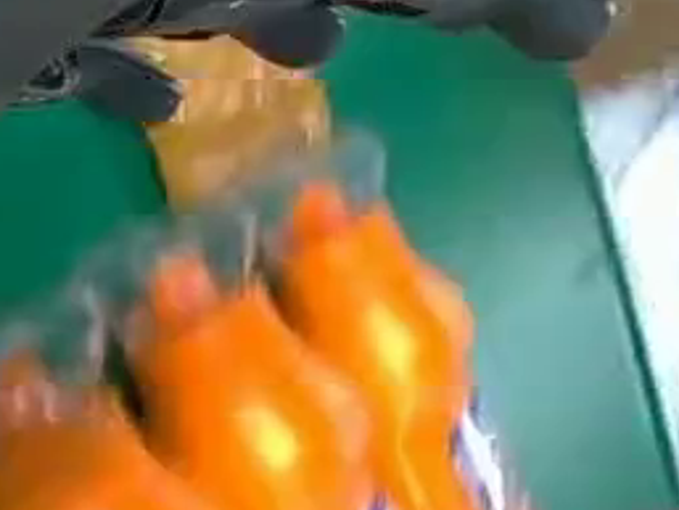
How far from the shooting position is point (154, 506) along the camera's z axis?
0.28 metres

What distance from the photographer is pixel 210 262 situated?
1.164 ft

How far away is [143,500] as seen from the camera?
0.28 meters

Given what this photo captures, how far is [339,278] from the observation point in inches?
16.08

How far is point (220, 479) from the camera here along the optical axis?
1.085ft

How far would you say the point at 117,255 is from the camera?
1.280ft
